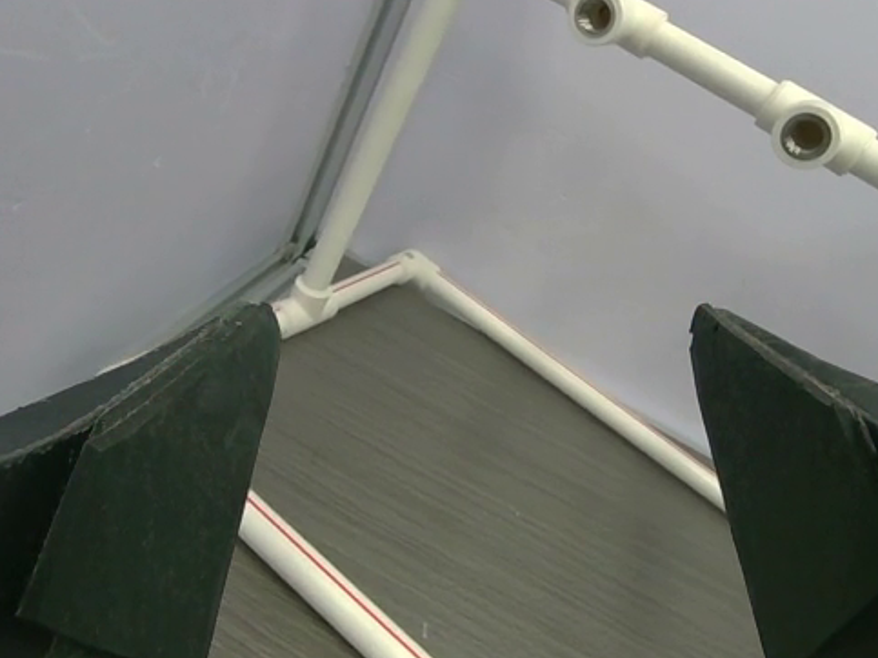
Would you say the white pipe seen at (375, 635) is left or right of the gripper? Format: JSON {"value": "left"}
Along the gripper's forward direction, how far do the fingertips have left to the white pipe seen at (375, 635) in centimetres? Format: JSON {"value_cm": 0.7}
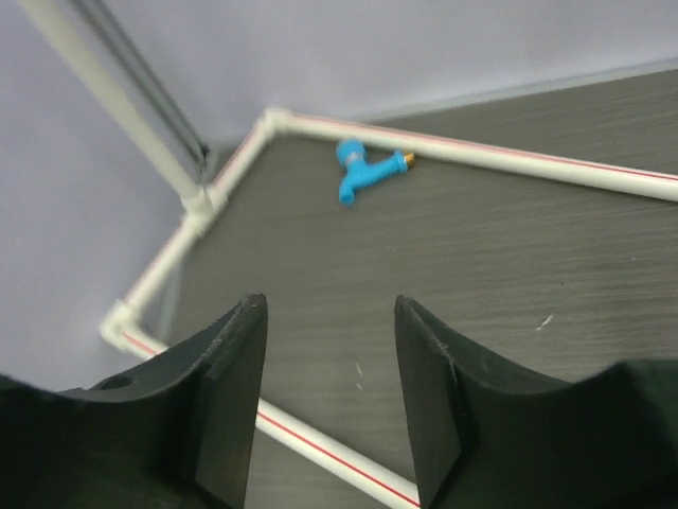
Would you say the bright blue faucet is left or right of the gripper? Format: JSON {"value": "right"}
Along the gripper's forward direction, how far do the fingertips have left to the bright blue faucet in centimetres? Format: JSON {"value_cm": 34.1}
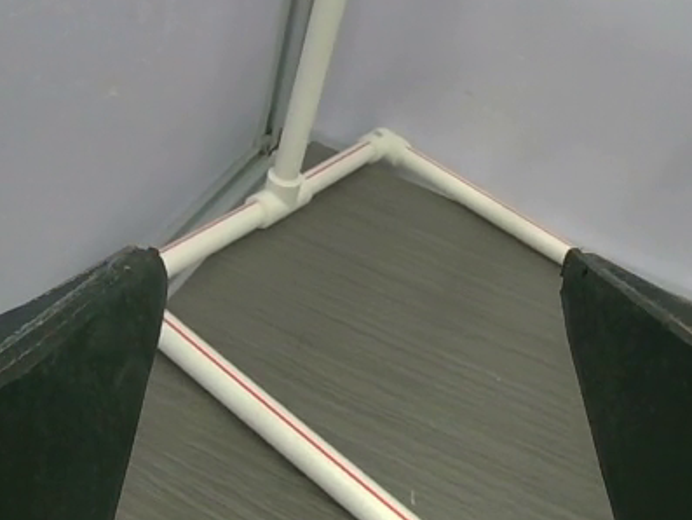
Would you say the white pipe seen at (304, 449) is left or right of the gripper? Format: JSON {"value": "left"}
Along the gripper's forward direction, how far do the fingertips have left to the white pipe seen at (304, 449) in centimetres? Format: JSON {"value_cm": 7.8}
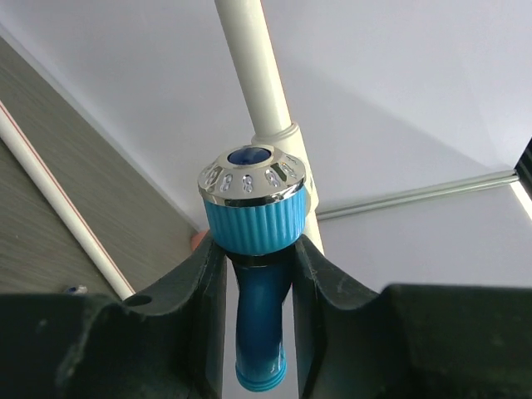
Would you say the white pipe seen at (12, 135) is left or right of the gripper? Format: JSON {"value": "left"}
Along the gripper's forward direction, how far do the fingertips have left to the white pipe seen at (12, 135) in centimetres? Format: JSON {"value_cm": 26.3}
